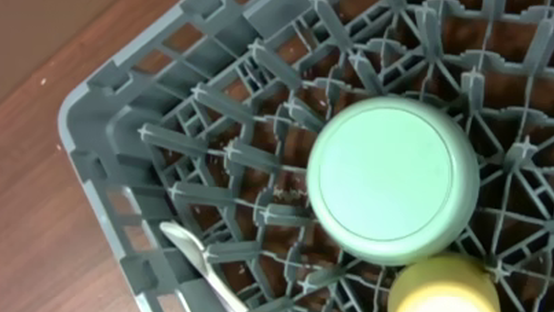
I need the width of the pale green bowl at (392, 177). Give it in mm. 106 millimetres
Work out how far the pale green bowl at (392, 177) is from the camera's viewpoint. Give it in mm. 270 millimetres
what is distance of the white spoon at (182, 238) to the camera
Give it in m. 0.354 metres
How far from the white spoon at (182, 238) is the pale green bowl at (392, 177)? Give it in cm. 18.3 centimetres
